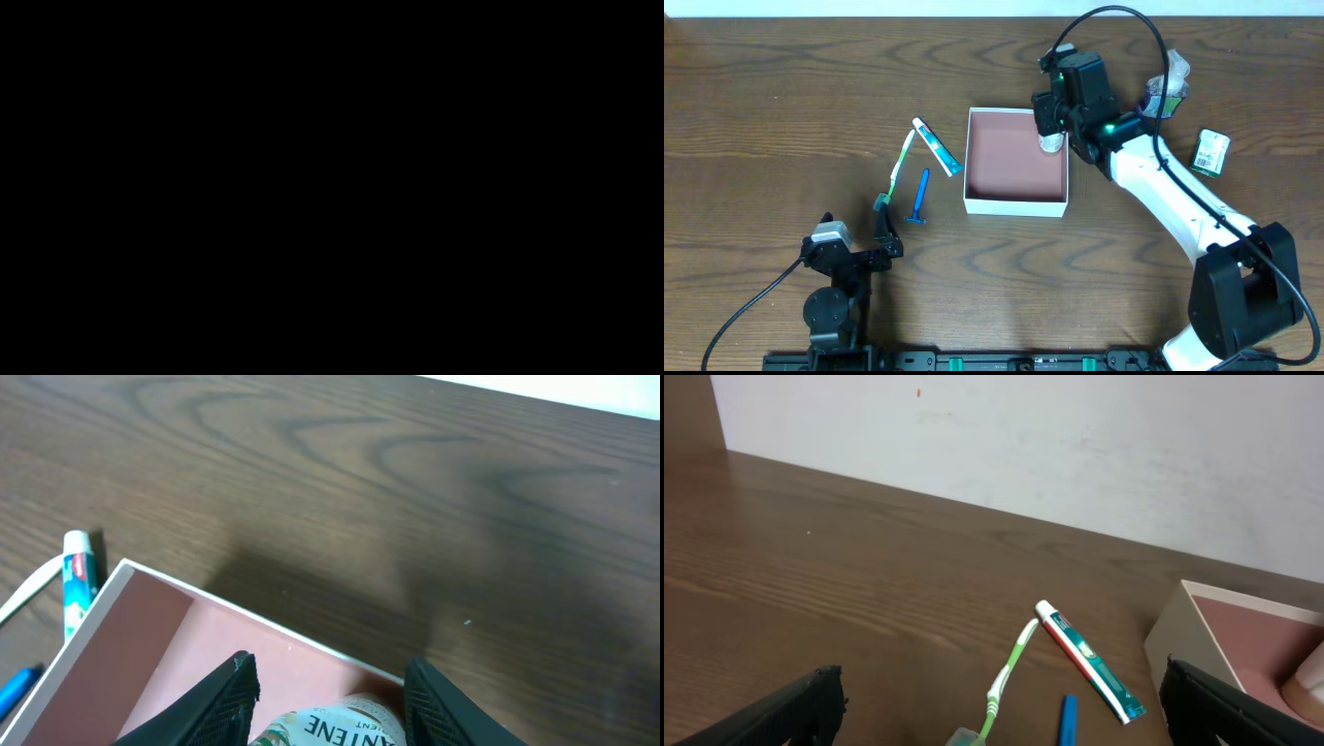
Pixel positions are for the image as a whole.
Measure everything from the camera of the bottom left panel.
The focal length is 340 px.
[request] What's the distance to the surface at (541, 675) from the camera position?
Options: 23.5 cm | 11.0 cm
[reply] 23.5 cm
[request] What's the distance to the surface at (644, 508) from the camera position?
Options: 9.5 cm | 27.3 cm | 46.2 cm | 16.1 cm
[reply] 27.3 cm
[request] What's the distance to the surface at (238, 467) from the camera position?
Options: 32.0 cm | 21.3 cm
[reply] 32.0 cm
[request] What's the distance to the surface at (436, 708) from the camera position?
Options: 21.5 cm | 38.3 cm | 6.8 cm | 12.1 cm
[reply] 6.8 cm
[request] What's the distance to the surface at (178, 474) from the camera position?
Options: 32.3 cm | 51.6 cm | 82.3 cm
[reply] 32.3 cm
